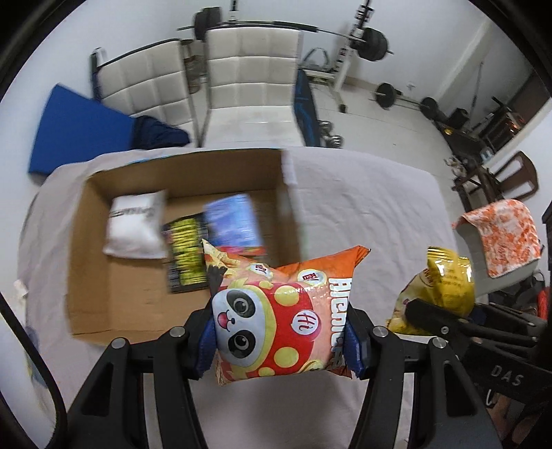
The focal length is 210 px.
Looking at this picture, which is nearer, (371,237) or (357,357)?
(357,357)

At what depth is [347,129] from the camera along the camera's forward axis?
1.517 metres

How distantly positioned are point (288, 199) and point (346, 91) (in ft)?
7.212

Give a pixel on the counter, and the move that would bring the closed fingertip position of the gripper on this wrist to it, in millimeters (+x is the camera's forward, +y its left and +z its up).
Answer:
(361, 207), offset (265, -166, 89)

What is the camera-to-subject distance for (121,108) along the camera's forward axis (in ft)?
1.969

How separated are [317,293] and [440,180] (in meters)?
2.163

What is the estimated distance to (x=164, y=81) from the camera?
1.950ft

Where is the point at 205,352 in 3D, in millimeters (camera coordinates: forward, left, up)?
(71, 29, -46)

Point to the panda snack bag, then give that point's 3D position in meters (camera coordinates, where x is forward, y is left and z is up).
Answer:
(276, 321), at (0.083, 0.001, -0.036)

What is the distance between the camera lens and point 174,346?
0.063m

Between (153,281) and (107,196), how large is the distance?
18.4 centimetres

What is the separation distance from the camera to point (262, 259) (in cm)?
33.6

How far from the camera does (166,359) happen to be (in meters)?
0.056

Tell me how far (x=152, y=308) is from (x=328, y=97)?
2.079 meters

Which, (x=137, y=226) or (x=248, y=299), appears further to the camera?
(x=137, y=226)

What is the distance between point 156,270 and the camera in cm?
30.9

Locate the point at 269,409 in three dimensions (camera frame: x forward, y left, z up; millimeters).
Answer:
(257, 13, -283)

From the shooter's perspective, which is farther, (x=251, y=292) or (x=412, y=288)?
(x=412, y=288)

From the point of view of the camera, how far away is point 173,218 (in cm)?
33.9

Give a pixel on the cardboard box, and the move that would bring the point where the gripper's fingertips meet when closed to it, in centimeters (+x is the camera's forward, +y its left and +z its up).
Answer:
(114, 304), offset (14.4, 28.4, -8.7)
